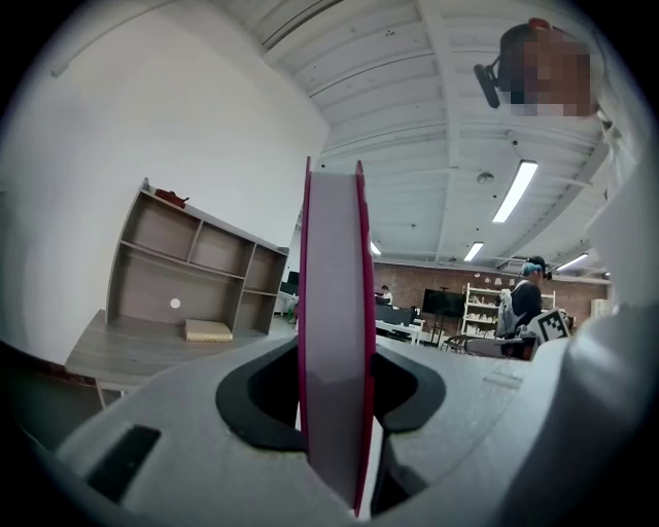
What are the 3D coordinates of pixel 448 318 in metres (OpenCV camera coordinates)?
(3.621, 1.784, 3.877)

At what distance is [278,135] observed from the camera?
956 millimetres

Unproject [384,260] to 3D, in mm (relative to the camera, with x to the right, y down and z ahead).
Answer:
(1985, 28, 5392)

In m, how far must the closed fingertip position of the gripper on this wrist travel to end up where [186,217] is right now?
0.859

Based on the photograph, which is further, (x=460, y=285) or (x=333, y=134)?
(x=460, y=285)

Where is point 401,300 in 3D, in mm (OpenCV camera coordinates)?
(2446, 1367, 4930)

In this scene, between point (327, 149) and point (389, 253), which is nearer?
point (327, 149)

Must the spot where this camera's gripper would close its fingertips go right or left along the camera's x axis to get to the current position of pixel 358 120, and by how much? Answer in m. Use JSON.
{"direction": "right", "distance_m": 0.309}

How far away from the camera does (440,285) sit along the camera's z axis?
4.399 metres

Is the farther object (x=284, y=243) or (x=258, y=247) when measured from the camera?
(x=284, y=243)

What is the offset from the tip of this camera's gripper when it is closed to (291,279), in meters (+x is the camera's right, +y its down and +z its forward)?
(-0.968, 0.443, 3.776)

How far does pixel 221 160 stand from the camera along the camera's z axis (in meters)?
0.685

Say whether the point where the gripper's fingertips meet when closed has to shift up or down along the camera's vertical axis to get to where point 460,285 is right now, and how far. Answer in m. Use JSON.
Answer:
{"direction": "down", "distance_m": 0.762}

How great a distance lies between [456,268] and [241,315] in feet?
18.591

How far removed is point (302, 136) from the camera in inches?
45.11

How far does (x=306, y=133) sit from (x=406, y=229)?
3.113 m

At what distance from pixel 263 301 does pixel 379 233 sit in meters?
3.711

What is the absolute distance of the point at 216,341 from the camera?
1.938ft

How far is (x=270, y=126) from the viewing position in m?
0.882

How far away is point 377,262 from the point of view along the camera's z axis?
5.696 metres

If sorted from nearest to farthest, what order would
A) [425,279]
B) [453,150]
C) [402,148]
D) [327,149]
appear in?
[453,150], [402,148], [327,149], [425,279]

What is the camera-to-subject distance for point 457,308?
3666 mm

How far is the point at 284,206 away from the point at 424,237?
3.718m

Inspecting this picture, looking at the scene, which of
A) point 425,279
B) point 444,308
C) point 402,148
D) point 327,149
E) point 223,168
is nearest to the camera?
point 223,168

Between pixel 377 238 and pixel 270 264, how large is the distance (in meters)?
3.920

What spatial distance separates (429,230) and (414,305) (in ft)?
8.827

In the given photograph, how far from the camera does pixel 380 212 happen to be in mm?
3077
